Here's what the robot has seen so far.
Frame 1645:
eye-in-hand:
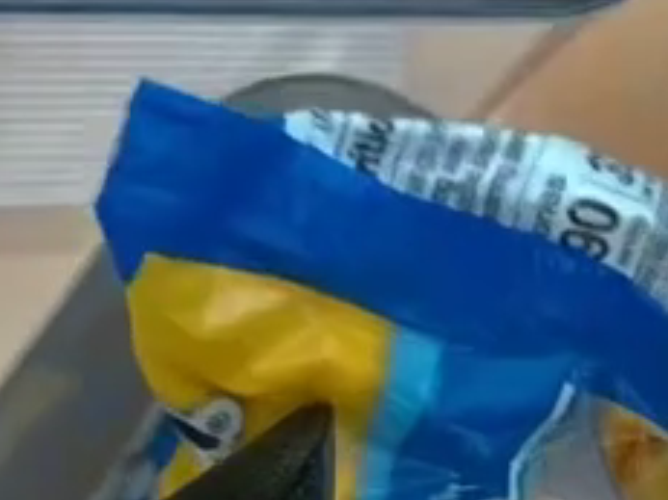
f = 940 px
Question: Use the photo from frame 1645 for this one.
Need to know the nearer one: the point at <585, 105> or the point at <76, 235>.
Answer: The point at <76, 235>

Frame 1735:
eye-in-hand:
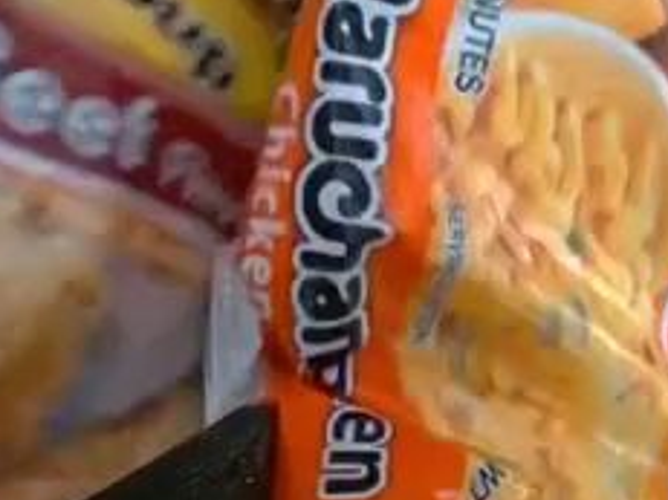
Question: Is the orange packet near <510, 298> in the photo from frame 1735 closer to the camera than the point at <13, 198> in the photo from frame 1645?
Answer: Yes

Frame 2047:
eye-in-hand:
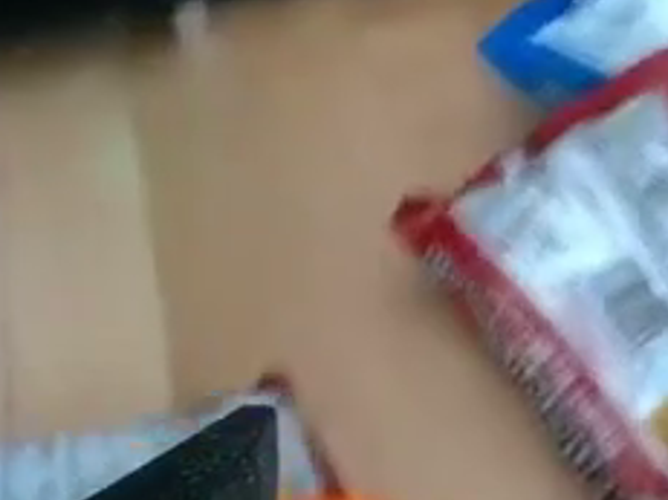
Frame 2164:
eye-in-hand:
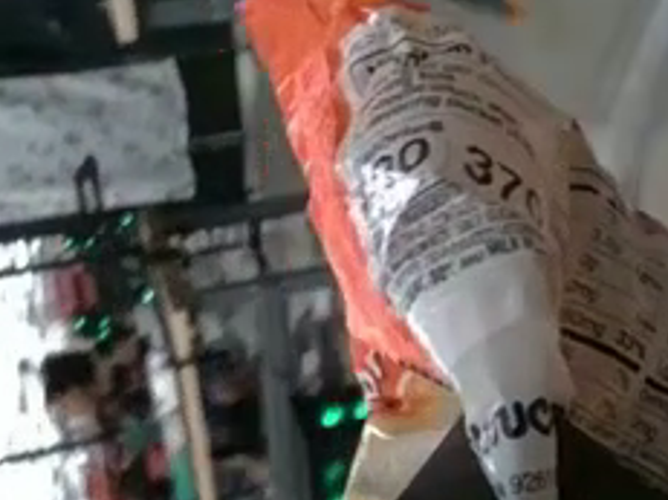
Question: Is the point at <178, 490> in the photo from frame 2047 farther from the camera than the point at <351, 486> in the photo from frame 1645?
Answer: No

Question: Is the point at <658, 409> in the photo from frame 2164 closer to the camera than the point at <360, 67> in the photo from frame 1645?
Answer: Yes

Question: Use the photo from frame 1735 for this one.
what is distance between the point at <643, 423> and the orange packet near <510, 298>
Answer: Around 2.4 cm

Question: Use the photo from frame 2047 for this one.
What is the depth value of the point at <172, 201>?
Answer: Around 32.6 cm

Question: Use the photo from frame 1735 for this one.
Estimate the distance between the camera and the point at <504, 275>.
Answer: Around 10.0 cm

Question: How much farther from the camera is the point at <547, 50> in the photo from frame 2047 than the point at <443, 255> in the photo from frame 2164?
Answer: 22.4 cm

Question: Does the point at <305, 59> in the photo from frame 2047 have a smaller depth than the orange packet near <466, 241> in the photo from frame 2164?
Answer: No

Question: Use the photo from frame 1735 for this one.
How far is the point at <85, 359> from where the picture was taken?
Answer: Around 10.6 cm

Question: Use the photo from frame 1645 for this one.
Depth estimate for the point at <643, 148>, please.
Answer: Around 25.2 cm

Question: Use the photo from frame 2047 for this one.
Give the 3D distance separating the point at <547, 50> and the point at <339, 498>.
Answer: Around 16.6 cm

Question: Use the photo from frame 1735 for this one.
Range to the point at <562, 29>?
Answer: Around 11.3 cm

